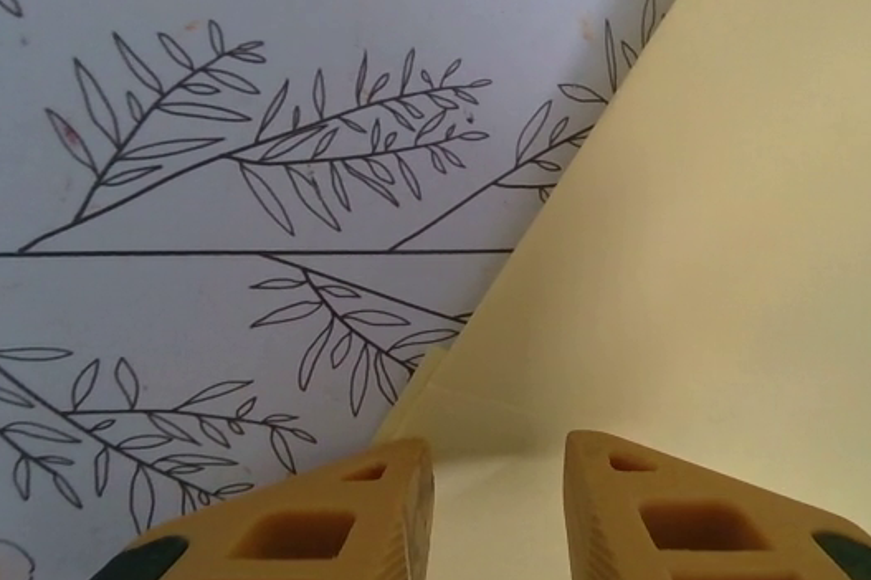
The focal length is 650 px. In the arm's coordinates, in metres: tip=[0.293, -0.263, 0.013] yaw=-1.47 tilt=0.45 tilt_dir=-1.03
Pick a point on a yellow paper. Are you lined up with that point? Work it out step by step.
Yellow paper: pixel (752, 290)
Going straight down, the gripper lands at: (492, 460)
Gap right in the picture ≈ 0.048 m
Gap up in the picture ≈ 0.018 m
Picture right, in the arm's axes = (cos(yaw), sin(yaw)) = (cos(-1.47), sin(-1.47)) = (0.101, -0.995)
Picture up, in the arm's axes = (-sin(yaw), cos(yaw)) = (0.995, 0.101)
Move = gap right × picture right + gap up × picture up = 0.048 × (0.101, -0.995) + 0.018 × (0.995, 0.101) = (0.023, -0.046) m
Goal = tip + move = (0.293, -0.263) + (0.023, -0.046) = (0.316, -0.309) m
Length of the move = √(0.023² + (-0.046)²) = 0.051 m
Lined up (within 0.02 m)? 0.051 ≥ 0.02, so no
